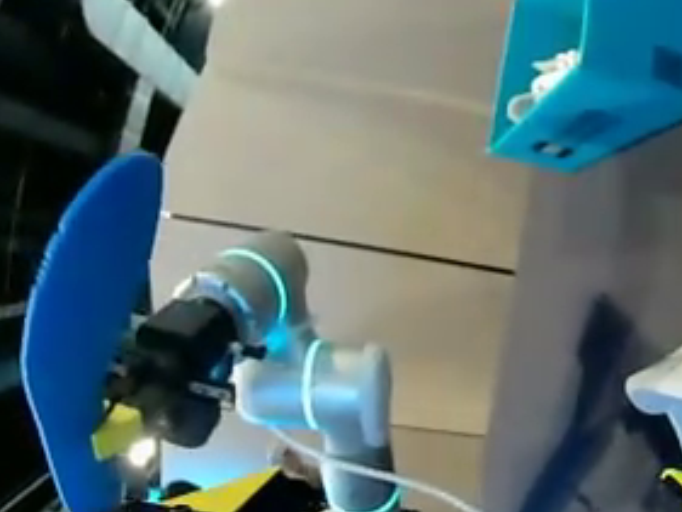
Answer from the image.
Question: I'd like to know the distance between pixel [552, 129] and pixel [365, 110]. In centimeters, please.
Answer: 137.6 cm

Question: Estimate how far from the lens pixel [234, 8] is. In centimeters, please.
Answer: 187.9 cm

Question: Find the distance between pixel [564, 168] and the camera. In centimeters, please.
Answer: 73.5 cm

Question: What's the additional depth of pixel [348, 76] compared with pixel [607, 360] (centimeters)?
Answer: 139.1 cm

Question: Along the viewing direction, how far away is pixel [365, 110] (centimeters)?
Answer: 189.9 cm

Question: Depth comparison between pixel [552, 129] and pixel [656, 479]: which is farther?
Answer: pixel [552, 129]

